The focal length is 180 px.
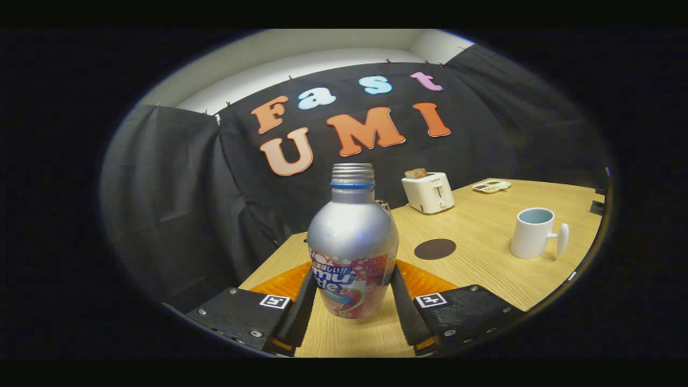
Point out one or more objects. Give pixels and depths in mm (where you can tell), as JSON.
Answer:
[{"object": "wooden table", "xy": [484, 226], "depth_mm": 341}, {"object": "white toaster", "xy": [428, 192], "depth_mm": 544}, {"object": "white mug", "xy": [531, 232]}, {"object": "dark round coaster", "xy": [435, 249], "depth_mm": 357}, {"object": "aluminium bottle", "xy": [352, 242], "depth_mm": 93}]

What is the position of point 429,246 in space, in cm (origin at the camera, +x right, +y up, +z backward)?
(19.4, -12.7, -37.5)

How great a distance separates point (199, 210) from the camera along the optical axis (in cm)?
63.9

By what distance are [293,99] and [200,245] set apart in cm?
99.0

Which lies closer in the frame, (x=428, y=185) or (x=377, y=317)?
(x=377, y=317)

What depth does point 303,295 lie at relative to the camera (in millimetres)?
86

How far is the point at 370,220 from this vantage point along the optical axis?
100 mm

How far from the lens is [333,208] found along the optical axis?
0.11 meters

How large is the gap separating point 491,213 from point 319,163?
2.537 ft

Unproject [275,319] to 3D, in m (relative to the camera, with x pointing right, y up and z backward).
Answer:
(-0.032, -0.059, -0.055)

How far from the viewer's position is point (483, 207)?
43.3cm

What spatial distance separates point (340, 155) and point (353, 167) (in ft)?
2.55

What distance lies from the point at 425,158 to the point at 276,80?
1.08m

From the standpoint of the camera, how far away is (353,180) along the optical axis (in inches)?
4.04

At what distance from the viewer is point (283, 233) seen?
0.94 metres

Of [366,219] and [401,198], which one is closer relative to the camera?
[366,219]

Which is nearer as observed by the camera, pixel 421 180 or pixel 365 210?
pixel 365 210

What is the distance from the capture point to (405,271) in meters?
0.11
